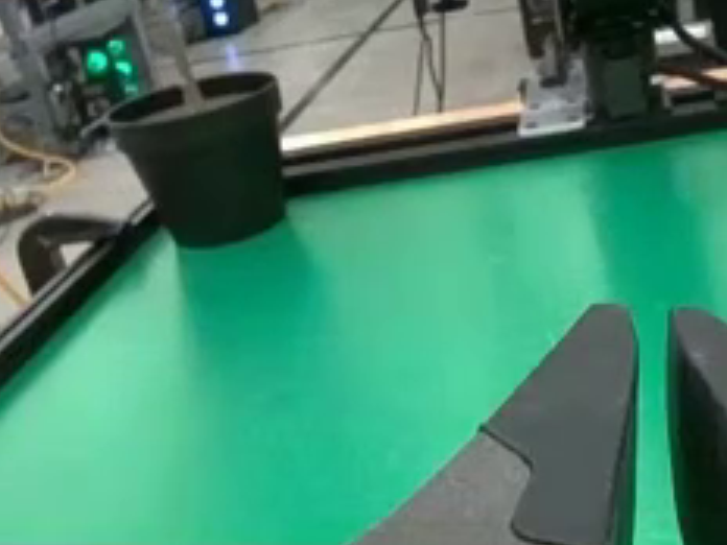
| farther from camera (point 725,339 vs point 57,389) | point 57,389 |
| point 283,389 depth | 53.9 cm |
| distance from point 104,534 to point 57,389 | 16.5 cm |
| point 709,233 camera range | 57.3 cm |
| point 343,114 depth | 343.2 cm |
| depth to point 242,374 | 56.6 cm |
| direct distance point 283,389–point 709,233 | 25.7 cm |
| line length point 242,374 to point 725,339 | 48.5 cm |
